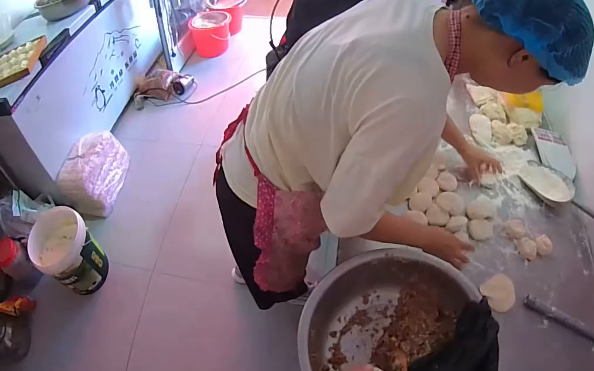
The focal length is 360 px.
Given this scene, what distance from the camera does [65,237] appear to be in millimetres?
1284

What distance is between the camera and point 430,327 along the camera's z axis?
0.673 meters

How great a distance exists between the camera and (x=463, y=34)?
1.509 ft

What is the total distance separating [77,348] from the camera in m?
1.314

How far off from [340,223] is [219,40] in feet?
7.343

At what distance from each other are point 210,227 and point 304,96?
1.297m

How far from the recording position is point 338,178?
59.2cm

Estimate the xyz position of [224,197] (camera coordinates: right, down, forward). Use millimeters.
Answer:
(-171, 26, 847)

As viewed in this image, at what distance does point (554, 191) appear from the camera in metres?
0.899

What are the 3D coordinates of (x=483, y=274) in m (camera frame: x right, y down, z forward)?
(0.467, 0.219, 0.804)

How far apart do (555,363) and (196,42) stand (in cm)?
265.6

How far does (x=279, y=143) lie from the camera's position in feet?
2.088

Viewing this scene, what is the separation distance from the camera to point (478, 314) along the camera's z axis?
62.1 centimetres

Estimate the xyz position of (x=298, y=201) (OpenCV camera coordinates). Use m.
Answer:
(0.003, 0.030, 0.704)

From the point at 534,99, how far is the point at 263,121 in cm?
103.4

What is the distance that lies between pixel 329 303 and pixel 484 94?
99.9 centimetres

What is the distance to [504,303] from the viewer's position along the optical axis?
74.9 centimetres
